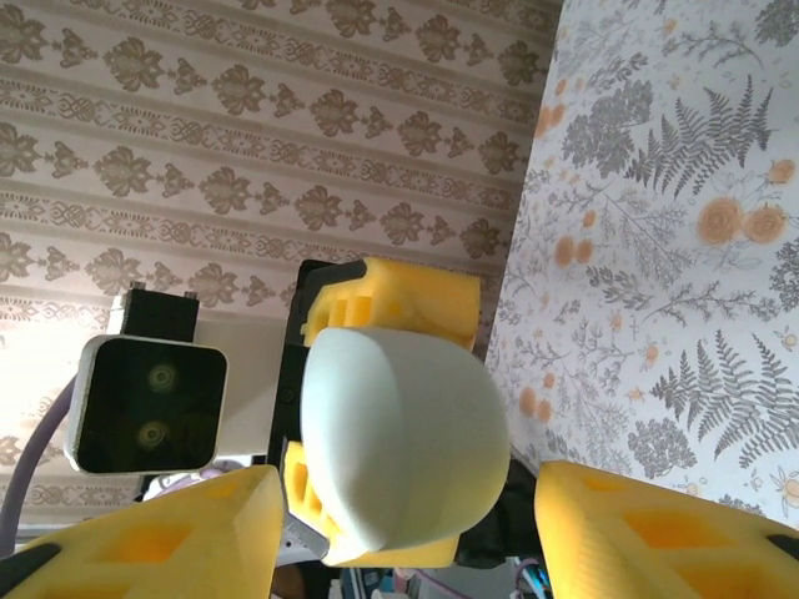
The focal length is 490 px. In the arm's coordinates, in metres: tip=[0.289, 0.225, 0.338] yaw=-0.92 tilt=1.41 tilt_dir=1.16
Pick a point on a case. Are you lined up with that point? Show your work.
Case: at (400, 437)
Spot straight below the gripper: (409, 484)
Error right in the picture ~ 0.008 m
Error up in the picture ~ 0.007 m
Picture right, in the arm's axes = (cos(yaw), sin(yaw)) = (cos(-0.92), sin(-0.92)) = (0.606, -0.796)
Picture up, in the arm's axes = (-sin(yaw), cos(yaw)) = (0.796, 0.606)
Move = error right * picture right + error up * picture up = 0.008 * (0.606, -0.796) + 0.007 * (0.796, 0.606) = (0.010, -0.002) m
New position = tip + move = (0.289, 0.225) + (0.010, -0.002) = (0.299, 0.223) m
Distance to move = sqrt(0.010**2 + (-0.002)**2) = 0.010 m
Lined up (within 0.02 m)? 0.010 < 0.02, so yes
